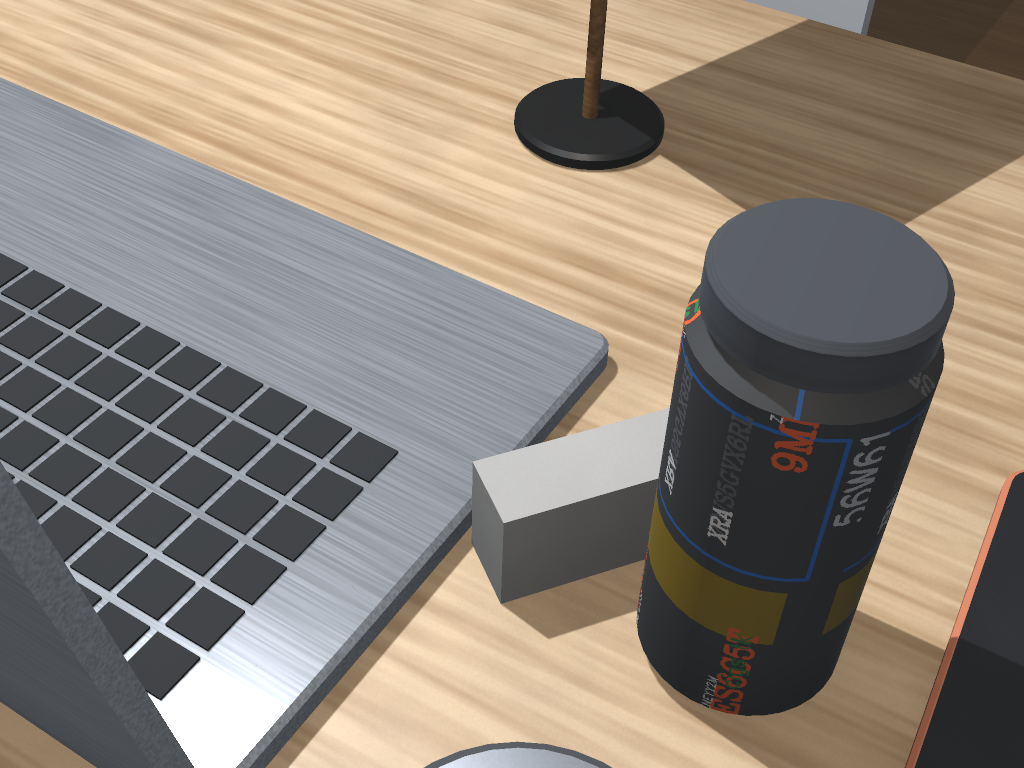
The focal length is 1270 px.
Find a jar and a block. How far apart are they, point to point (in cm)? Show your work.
Jar: pixel (786, 446), depth ≈ 28.3 cm
Block: pixel (567, 506), depth ≈ 36.9 cm
Offset across the image ≈ 5.0 cm
Depth offset = 36.9 - 28.3 = 8.6 cm
Straight-line distance = sqrt(offset across the image^2 + depth offset^2) = sqrt(5.0^2 + 8.6^2) = 9.9 cm
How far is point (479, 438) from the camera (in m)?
0.423
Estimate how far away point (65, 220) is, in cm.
50.2
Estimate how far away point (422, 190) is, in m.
0.544
